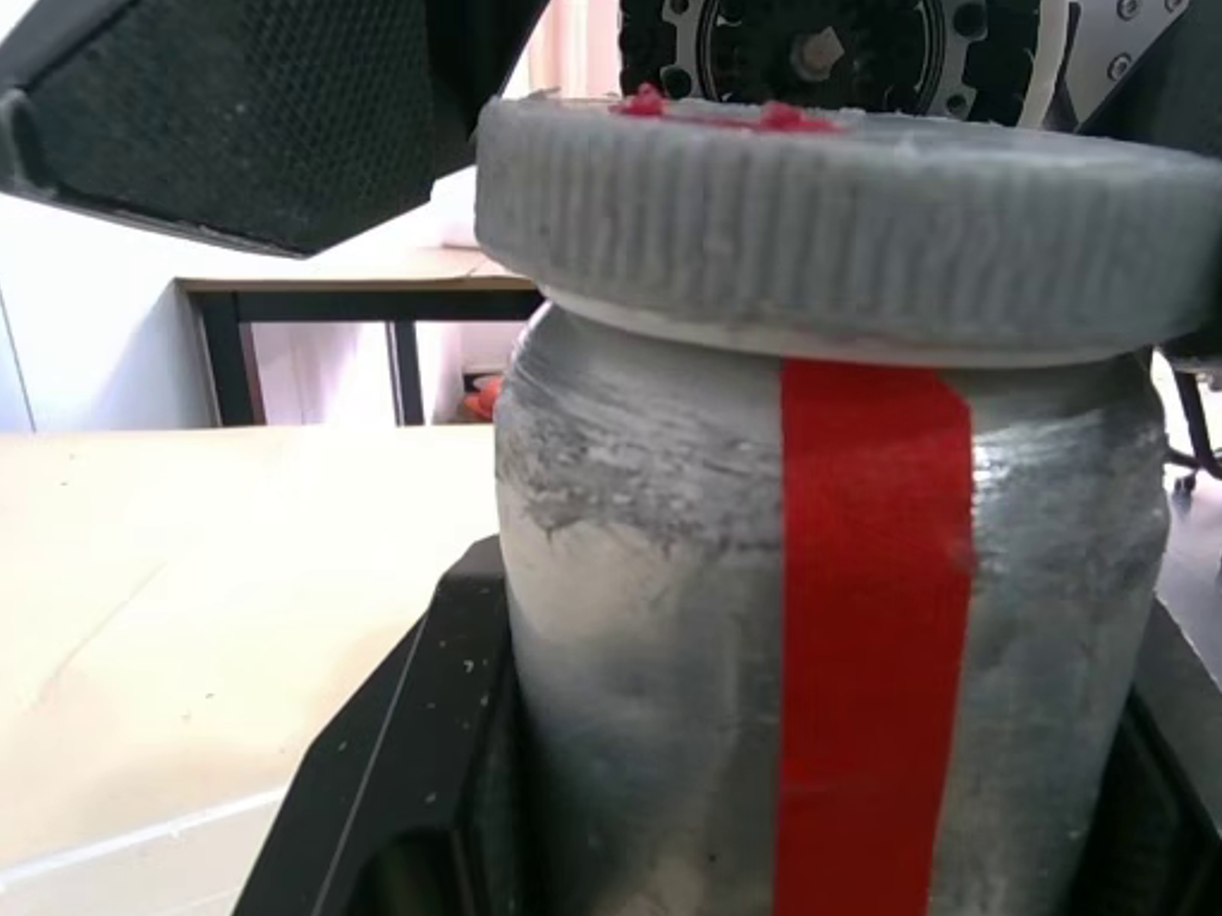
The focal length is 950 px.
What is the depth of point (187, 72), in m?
0.063
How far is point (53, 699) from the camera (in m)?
0.342
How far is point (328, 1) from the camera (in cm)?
7.4
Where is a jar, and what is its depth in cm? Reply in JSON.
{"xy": [871, 699], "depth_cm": 5.6}
